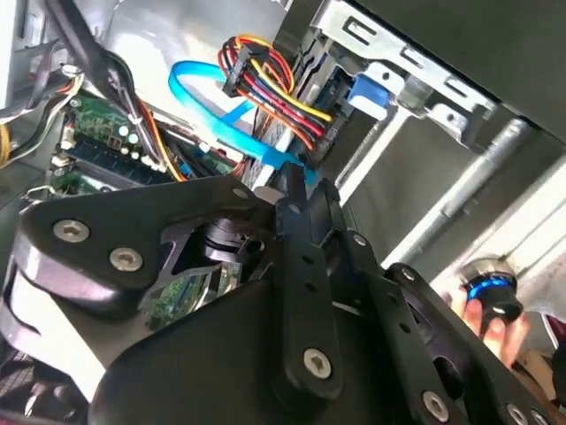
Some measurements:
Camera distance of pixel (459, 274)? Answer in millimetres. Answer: That's 422 mm.
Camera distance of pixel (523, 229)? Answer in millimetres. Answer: That's 390 mm.
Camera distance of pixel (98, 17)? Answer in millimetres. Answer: That's 217 mm.
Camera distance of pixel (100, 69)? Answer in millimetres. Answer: That's 189 mm.
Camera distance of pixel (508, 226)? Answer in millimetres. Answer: That's 388 mm.
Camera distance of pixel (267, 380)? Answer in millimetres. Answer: That's 63 mm.
